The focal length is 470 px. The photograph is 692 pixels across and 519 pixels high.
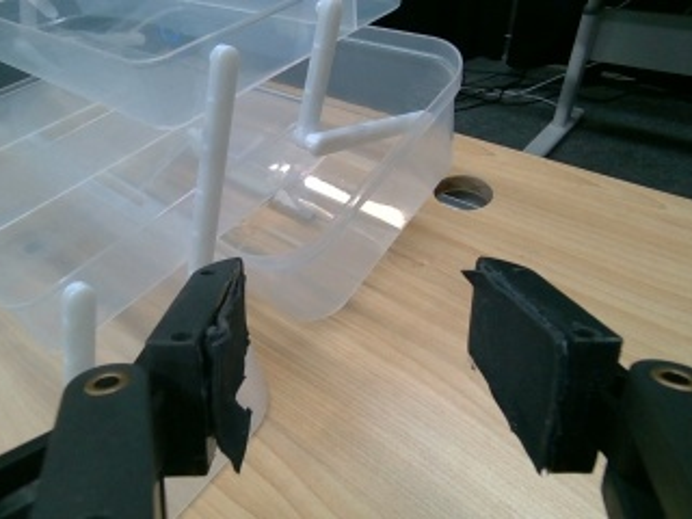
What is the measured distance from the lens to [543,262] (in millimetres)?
348

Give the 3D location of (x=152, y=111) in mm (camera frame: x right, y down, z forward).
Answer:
(-68, -52, 160)

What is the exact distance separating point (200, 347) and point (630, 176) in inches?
64.94

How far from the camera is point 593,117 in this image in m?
1.68

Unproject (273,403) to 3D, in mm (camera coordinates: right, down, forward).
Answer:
(-44, 86, 280)

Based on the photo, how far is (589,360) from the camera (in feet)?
0.23

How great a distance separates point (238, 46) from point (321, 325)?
19.2cm

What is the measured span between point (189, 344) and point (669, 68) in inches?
67.27

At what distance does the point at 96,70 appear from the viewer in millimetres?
168

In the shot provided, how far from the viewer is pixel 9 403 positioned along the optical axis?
0.942 feet

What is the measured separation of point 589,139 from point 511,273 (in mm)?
1737

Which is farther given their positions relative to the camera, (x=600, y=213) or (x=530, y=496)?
(x=600, y=213)

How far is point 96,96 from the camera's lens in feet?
0.59

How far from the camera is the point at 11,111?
1.080 feet

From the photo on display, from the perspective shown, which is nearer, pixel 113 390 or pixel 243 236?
pixel 113 390

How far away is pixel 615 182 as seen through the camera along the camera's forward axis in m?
0.41
